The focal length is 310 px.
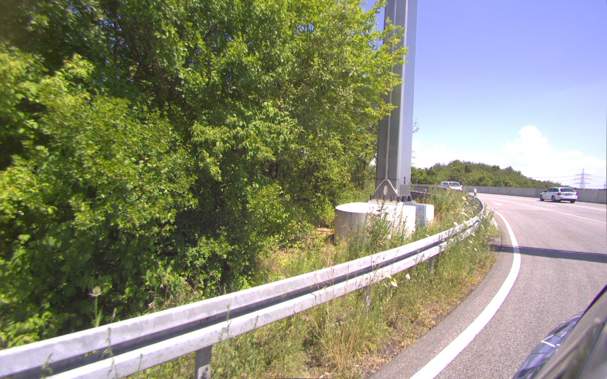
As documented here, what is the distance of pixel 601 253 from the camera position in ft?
23.9

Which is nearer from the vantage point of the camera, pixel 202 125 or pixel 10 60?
pixel 10 60

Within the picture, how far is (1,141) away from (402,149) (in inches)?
334

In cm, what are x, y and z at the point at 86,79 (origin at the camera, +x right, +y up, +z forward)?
(-223, 107, 328)

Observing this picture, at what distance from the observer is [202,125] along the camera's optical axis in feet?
12.0

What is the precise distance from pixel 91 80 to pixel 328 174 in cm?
1073

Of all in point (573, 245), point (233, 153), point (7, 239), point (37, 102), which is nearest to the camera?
point (37, 102)

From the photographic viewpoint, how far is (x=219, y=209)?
4532 mm

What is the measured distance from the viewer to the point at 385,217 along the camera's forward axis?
623 centimetres

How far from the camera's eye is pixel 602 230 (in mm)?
10961

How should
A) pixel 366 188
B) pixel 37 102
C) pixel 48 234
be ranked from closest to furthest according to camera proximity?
pixel 37 102 < pixel 48 234 < pixel 366 188

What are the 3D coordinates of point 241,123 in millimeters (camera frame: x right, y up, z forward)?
(-763, 804, 4159)

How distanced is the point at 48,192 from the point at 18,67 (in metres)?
1.10

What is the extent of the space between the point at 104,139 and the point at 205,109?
10.3 ft

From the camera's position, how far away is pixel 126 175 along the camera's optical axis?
109 inches

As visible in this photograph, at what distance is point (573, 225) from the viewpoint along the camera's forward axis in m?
12.3

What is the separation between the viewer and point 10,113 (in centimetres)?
277

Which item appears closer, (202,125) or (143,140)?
(143,140)

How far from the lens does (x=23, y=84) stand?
9.17 feet

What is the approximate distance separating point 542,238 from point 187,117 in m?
10.3

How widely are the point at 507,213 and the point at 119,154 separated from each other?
18.7 meters

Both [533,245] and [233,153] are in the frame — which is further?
[533,245]

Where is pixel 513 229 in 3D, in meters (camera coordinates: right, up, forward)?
(7.53, -1.48, 11.05)
